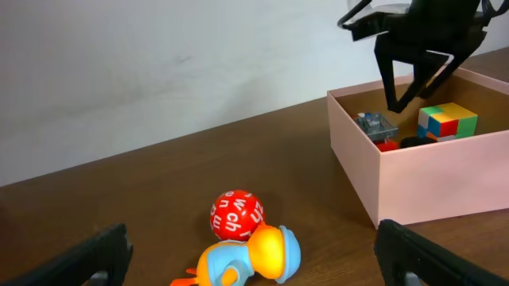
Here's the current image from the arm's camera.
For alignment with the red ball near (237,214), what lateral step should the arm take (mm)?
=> left: 18 mm
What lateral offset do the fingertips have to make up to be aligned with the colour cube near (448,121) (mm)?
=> right: 253 mm
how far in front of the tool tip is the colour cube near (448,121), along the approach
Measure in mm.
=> 243 mm
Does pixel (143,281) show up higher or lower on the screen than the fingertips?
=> lower
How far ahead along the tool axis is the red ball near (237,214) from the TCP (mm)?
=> 141 mm
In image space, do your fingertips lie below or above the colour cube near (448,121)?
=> below
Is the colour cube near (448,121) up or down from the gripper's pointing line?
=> down
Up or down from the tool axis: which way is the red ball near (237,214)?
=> down
